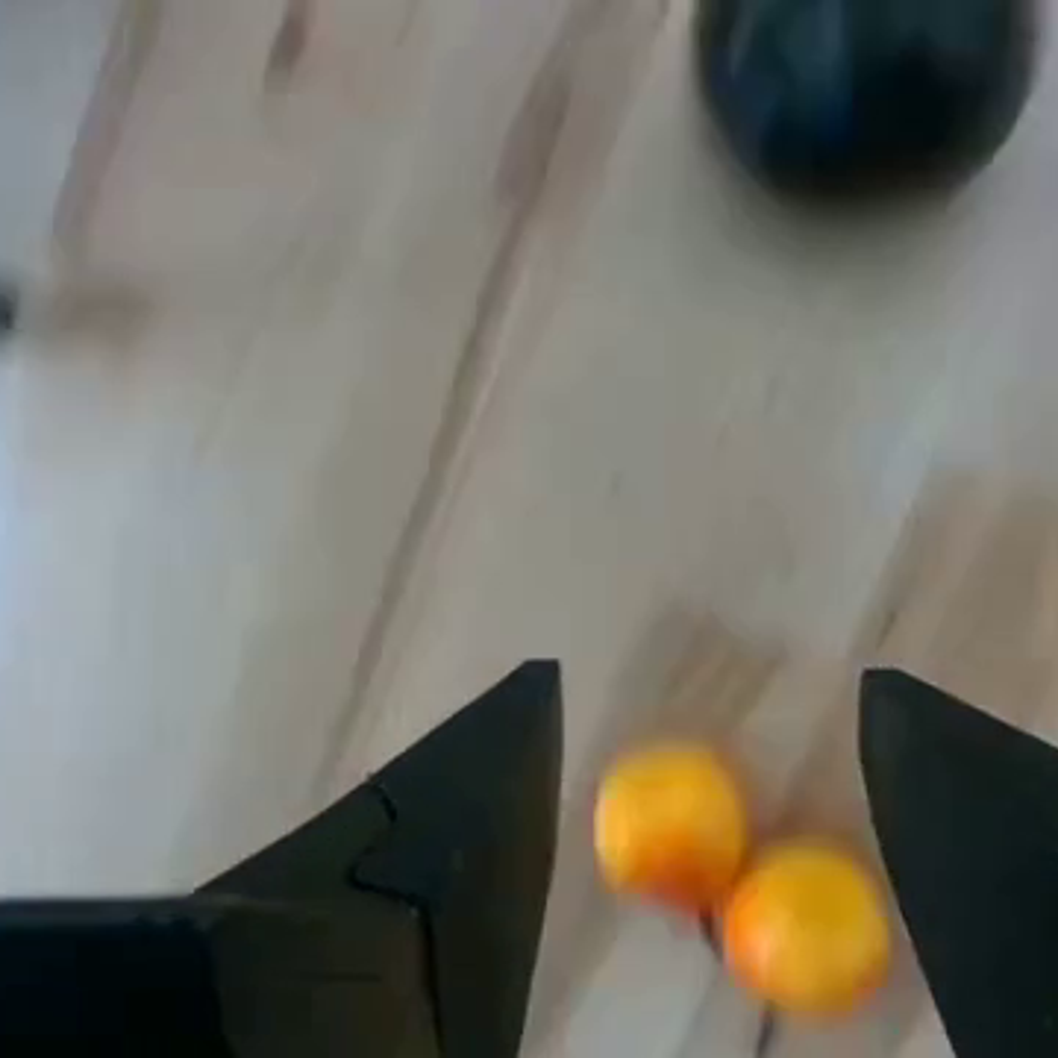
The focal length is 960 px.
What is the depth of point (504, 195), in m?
0.208
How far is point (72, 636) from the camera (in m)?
0.234
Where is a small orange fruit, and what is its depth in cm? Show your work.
Location: (671, 812)
Endpoints: (654, 896), (691, 745)
Span in pixels = √((691 − 654)² + (896 − 745)²) = 155 px
Physical span ≈ 2.9 cm
Depth = focal length × physical span / span in pixels = 960 × 2.9 / 155 = 18.0 cm
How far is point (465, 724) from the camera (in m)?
0.088
